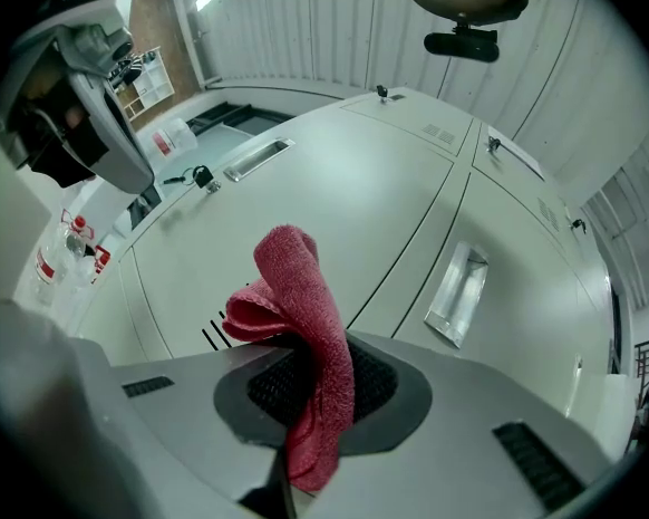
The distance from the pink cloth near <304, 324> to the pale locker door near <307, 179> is 16 cm.
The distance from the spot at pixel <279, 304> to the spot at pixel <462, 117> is 65 cm.
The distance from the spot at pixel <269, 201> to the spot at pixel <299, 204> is 3 cm.
